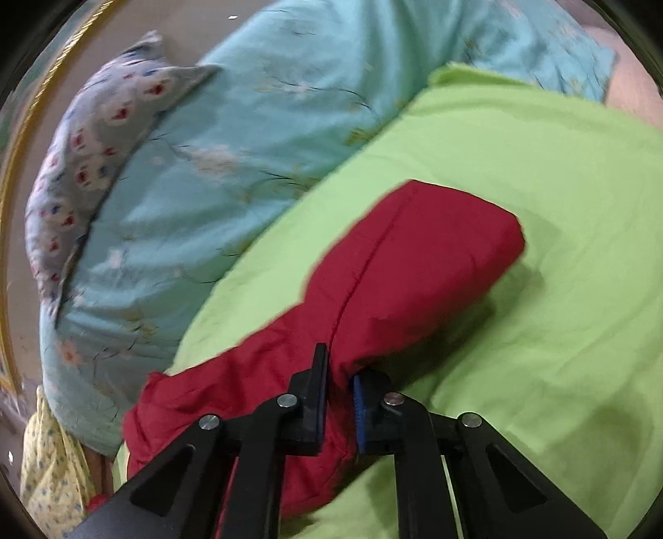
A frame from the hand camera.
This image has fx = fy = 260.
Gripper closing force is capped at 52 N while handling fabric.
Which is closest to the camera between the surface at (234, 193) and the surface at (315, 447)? The surface at (315, 447).
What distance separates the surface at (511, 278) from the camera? 0.111m.
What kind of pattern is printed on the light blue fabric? Floral
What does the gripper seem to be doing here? It seems to be picking up or arranging a dark red piece of fabric on a bed.
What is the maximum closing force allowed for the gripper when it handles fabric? 52 N
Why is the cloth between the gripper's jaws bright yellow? The cloth between the gripper's jaws is actually dark red, not yellow.
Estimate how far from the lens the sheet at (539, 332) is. 0.087m.
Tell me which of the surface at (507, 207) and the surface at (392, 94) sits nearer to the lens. The surface at (507, 207).
